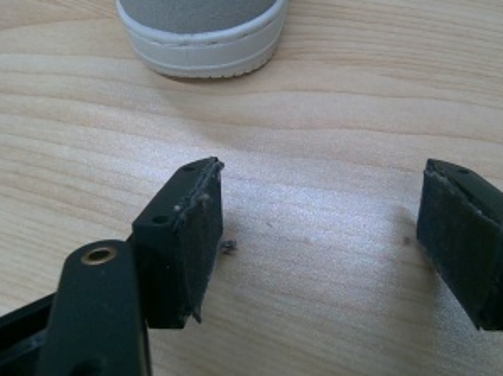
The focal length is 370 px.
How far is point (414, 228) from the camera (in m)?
0.11
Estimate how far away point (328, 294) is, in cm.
9.8
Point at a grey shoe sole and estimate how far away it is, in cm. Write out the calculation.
Location: (223, 53)
Endpoints: (133, 45), (283, 23)
Span in the image = sqrt((283 - 133)^2 + (45 - 23)^2) = 152 px
Physical span: about 5.2 cm
Depth = focal length * physical span / span in the image = 370 * 5.2 / 152 = 12.7 cm
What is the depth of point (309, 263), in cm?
10.2
